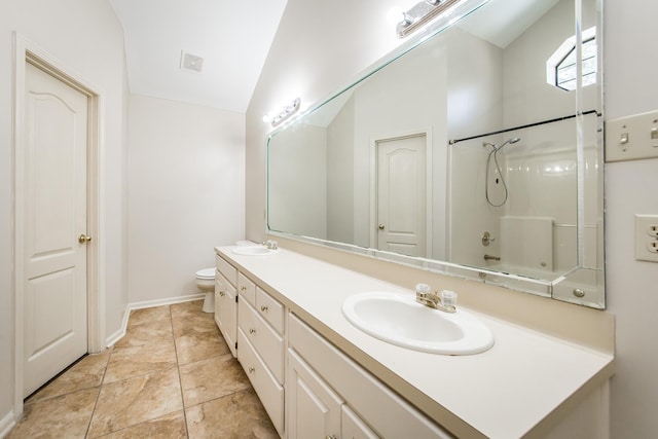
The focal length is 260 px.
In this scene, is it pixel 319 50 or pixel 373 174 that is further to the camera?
pixel 319 50

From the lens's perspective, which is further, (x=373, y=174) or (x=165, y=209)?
(x=165, y=209)

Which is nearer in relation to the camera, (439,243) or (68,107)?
(439,243)

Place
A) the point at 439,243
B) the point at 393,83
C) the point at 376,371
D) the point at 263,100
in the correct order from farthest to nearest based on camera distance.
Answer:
the point at 263,100 → the point at 393,83 → the point at 439,243 → the point at 376,371

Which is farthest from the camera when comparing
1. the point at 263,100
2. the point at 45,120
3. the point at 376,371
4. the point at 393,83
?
the point at 263,100

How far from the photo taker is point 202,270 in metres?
3.08

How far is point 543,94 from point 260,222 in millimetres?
2711

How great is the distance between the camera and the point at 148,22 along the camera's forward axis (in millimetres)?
2363

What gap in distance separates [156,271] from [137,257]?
0.26 meters

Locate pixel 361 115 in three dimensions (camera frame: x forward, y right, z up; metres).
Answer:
(1.56, 0.19, 0.61)

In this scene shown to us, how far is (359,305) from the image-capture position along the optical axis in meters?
1.04

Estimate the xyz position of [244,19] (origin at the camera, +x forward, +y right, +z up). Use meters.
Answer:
(2.49, -0.80, 1.88)

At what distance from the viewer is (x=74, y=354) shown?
1.95 meters

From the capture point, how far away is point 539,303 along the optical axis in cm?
81

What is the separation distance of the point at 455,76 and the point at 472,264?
76 centimetres

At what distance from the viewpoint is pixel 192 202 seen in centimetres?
332

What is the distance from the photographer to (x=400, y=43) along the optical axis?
4.20 ft

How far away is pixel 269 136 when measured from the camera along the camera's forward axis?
2721 mm

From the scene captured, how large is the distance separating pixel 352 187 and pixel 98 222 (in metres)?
2.00

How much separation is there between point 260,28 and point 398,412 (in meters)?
3.16

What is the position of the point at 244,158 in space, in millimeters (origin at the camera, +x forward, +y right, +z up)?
(3615, -1158, 828)

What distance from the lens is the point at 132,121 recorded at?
296 cm

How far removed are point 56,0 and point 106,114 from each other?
72cm
